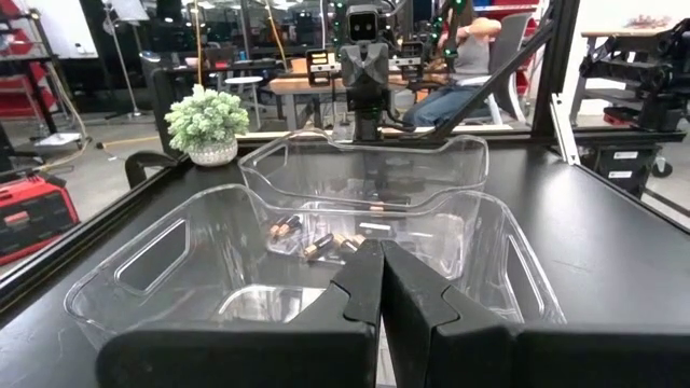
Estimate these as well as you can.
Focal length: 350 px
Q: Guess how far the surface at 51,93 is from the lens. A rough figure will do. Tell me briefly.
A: Maybe 13 ft.
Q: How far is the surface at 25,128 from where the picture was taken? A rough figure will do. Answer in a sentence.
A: That's 13 ft.
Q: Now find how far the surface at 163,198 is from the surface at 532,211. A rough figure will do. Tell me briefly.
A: About 2 ft.
